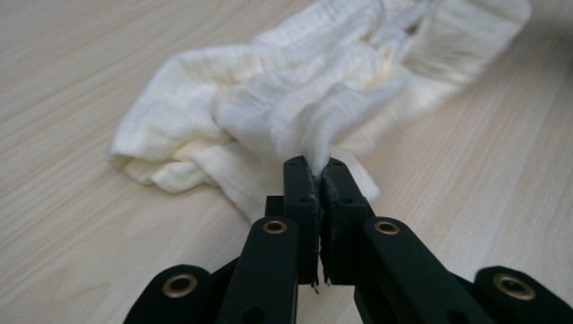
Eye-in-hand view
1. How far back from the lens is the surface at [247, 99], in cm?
17.2 centimeters.
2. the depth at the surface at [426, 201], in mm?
159 millimeters.
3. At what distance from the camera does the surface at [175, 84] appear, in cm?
16.6 centimeters.
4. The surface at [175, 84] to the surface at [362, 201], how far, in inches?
5.3 inches.
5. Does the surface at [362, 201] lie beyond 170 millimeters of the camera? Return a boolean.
False
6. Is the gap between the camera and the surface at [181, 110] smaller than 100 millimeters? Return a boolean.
False
